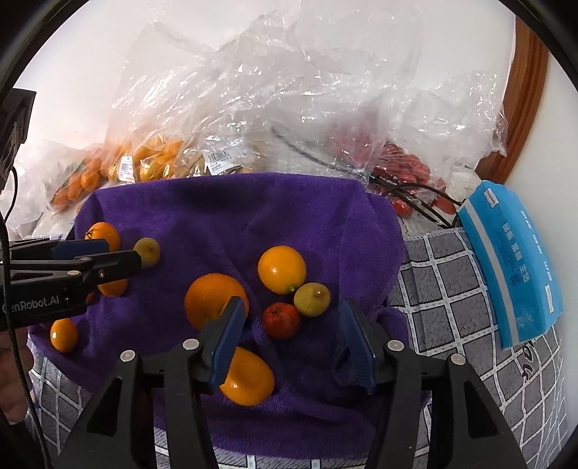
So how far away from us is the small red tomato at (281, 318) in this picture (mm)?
132 mm

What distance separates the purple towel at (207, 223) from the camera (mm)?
195 mm

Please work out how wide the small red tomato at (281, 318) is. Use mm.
24 mm

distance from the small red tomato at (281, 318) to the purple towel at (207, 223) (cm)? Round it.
12 cm

